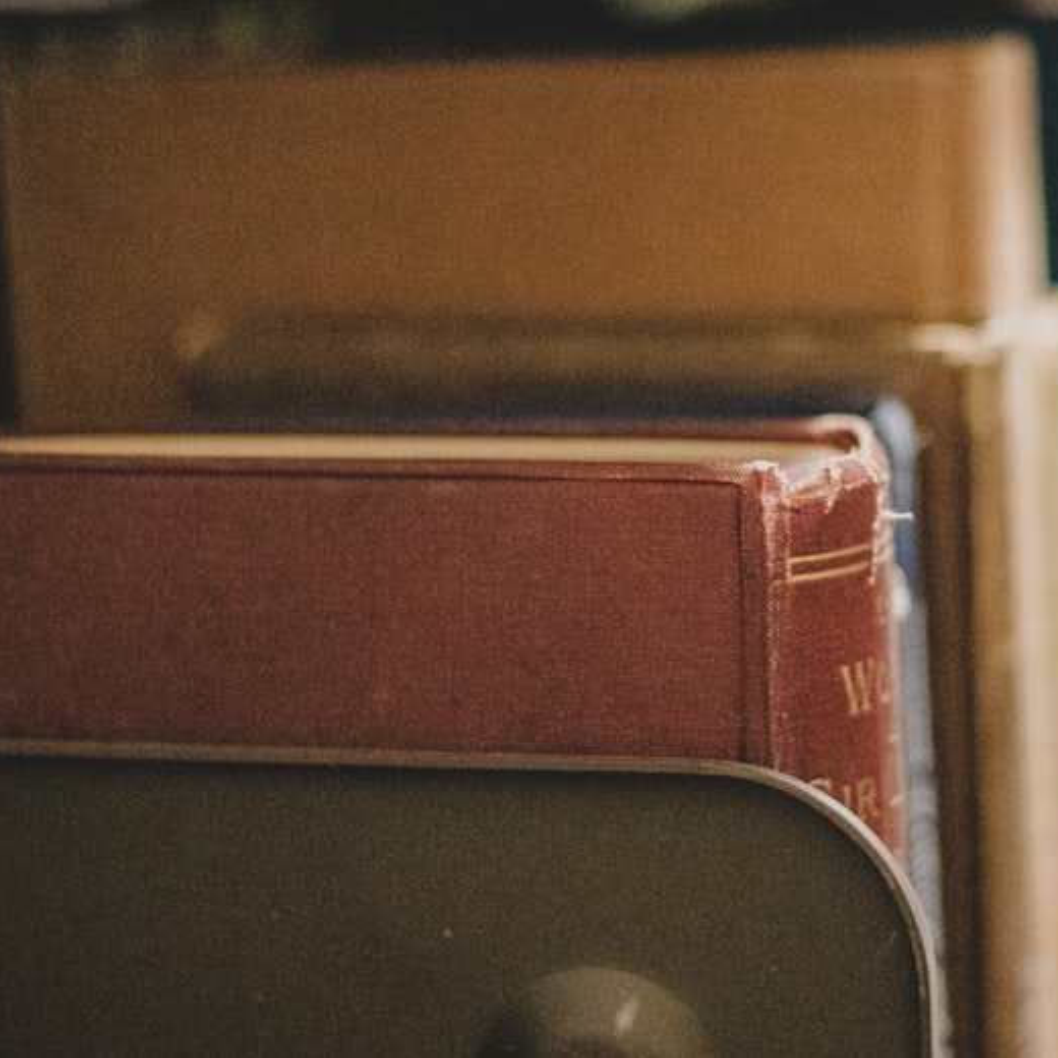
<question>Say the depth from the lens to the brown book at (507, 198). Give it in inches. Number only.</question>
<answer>21.4</answer>
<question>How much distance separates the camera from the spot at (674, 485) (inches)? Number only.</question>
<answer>17.1</answer>
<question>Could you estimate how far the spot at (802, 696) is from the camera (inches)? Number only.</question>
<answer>17.2</answer>
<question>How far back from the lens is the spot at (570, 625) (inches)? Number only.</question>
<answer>17.2</answer>
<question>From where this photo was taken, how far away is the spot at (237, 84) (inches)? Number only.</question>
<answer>21.8</answer>
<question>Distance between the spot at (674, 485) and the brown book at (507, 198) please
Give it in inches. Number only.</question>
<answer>4.9</answer>
